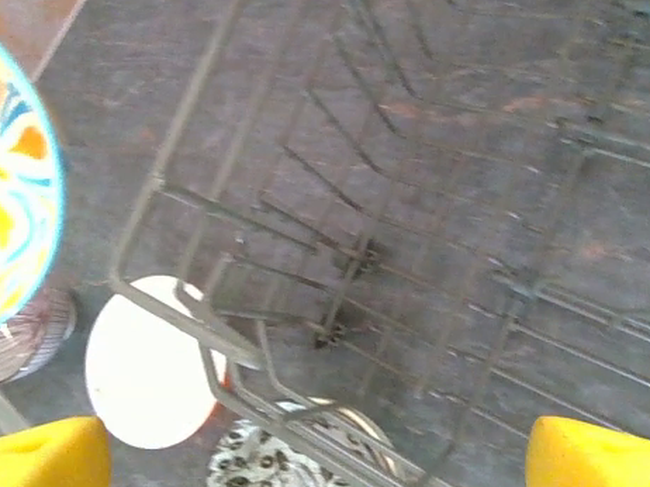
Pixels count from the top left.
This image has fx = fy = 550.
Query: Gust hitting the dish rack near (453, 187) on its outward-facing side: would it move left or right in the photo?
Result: left
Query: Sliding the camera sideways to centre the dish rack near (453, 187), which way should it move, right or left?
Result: right
